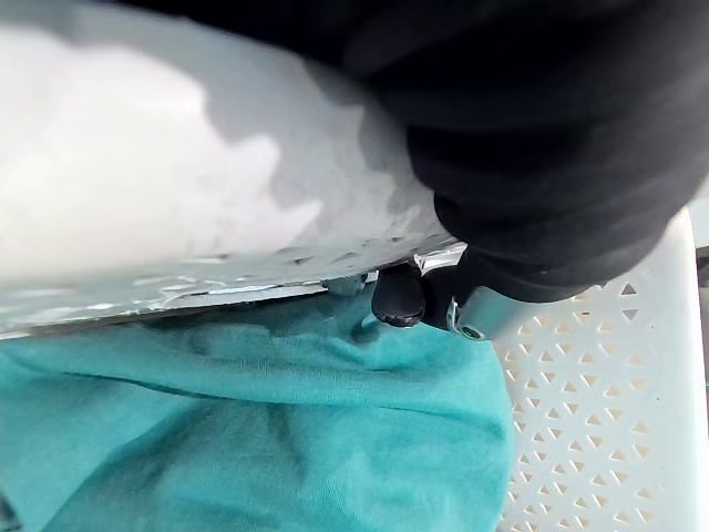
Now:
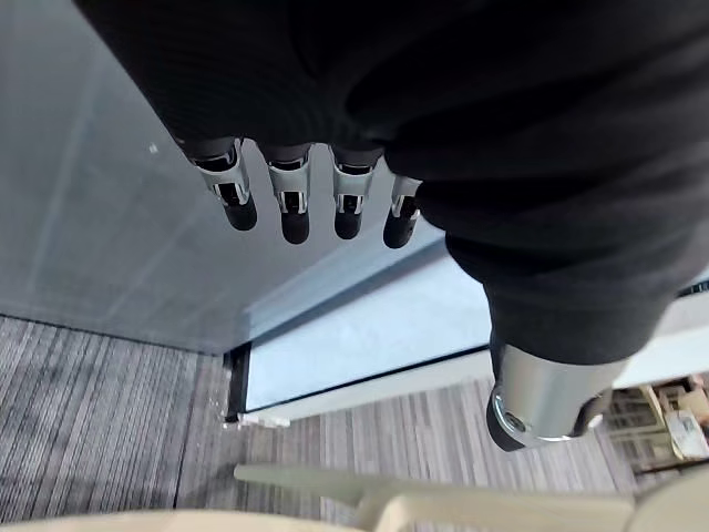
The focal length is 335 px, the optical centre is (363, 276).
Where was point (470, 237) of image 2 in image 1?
on the gripper
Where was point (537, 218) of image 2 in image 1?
on the gripper
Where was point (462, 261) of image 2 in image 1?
on the gripper
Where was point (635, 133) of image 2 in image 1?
on the gripper
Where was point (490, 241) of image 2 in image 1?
on the gripper
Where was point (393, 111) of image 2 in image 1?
on the gripper
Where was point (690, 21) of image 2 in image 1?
on the gripper
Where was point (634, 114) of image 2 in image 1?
on the gripper
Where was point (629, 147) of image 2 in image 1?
on the gripper
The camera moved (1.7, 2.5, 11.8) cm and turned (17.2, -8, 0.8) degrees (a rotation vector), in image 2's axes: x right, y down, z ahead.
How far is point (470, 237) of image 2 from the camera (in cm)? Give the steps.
In image 1: it moves with the camera, so can't triangulate
Estimated depth ≈ 7.7 cm
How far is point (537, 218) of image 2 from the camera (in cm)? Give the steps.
In image 1: it moves with the camera, so can't triangulate
Estimated depth ≈ 6.1 cm
